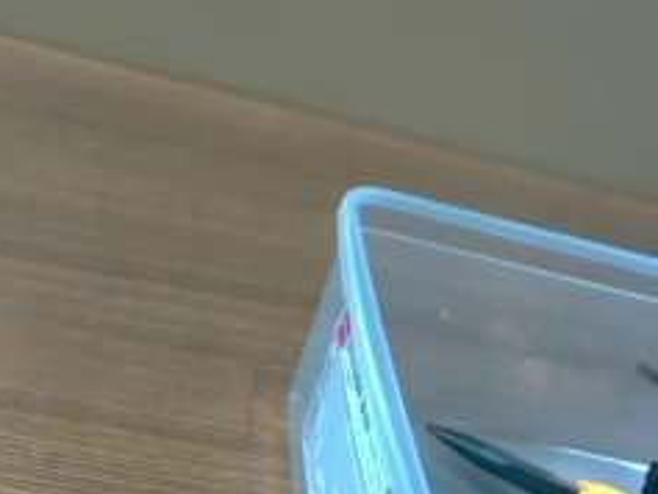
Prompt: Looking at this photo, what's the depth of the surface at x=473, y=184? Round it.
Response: I'd estimate 25 inches.

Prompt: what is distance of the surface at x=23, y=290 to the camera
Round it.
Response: I'd say 15 inches.

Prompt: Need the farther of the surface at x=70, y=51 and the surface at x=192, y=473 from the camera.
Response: Probably the surface at x=70, y=51.

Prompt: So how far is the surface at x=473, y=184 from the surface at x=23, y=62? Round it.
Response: About 12 inches.

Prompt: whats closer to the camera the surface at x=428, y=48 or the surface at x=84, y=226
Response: The nearer one is the surface at x=84, y=226.

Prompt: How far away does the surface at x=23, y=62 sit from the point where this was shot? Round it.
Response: Depth: 21 inches.

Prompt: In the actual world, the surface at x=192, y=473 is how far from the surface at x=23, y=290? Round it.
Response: approx 4 inches

